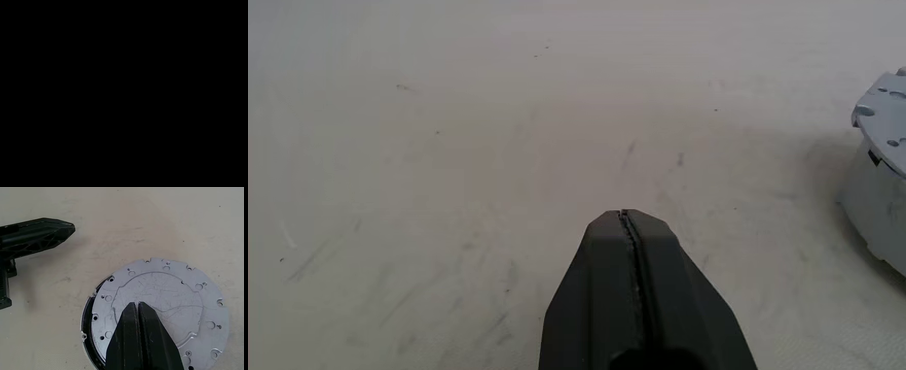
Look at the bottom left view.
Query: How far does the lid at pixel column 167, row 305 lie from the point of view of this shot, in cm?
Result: about 10.2 centimeters
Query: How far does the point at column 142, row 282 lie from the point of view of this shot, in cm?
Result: about 11.3 centimeters
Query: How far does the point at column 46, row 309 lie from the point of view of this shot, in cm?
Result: about 17.0 centimeters
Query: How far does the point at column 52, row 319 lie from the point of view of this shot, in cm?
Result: about 16.4 centimeters
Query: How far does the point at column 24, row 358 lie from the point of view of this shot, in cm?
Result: about 14.7 centimeters
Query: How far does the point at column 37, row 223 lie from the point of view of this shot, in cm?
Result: about 16.7 centimeters
